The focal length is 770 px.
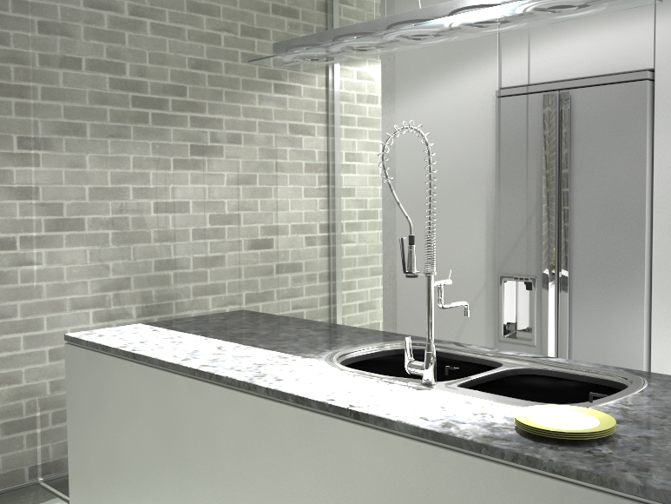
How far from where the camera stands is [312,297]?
5.51 m

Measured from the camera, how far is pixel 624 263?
333 centimetres

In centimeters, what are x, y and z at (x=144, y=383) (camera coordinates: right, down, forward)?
(-65, 45, 263)

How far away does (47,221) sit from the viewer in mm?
4107

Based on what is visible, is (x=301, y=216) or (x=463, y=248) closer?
(x=463, y=248)

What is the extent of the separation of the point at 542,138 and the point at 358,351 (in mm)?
1528

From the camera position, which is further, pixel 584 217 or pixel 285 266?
pixel 285 266

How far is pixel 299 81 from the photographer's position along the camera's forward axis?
17.5ft

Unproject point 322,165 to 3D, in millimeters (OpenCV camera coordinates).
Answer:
(-94, -621, 5526)

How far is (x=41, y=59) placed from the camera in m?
4.05

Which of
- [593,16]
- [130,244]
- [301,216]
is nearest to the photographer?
[593,16]

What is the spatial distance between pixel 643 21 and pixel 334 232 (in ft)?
9.11

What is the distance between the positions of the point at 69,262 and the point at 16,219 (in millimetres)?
371

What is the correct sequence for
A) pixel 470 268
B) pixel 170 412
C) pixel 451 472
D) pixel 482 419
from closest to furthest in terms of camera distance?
pixel 451 472 < pixel 482 419 < pixel 170 412 < pixel 470 268

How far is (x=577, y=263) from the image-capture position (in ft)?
11.4

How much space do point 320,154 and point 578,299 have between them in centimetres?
252

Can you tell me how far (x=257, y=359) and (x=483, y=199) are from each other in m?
1.78

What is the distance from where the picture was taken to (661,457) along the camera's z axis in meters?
1.55

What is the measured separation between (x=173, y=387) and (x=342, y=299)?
309cm

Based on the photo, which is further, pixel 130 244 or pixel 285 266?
pixel 285 266

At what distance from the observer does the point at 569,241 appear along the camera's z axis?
3504 millimetres

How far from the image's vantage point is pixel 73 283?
167 inches

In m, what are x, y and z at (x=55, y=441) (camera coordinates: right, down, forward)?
(-1.53, 1.03, 4.19)
